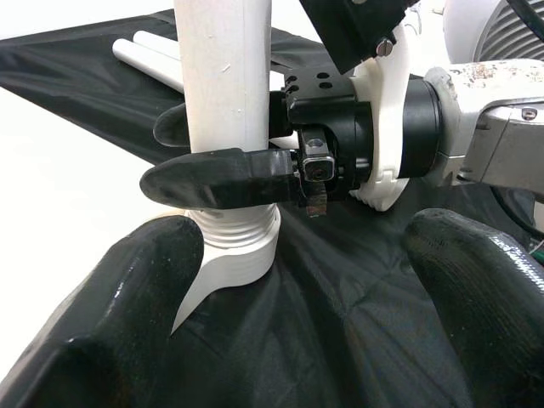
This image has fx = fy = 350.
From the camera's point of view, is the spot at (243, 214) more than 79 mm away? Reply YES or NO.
YES.
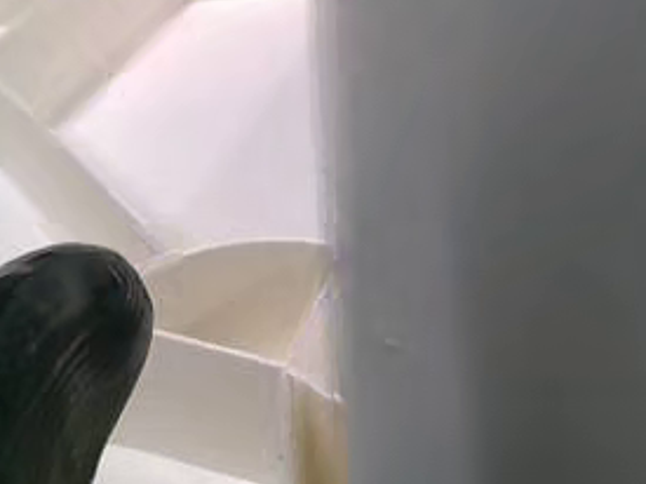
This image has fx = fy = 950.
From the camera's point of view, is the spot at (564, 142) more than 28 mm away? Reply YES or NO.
YES.
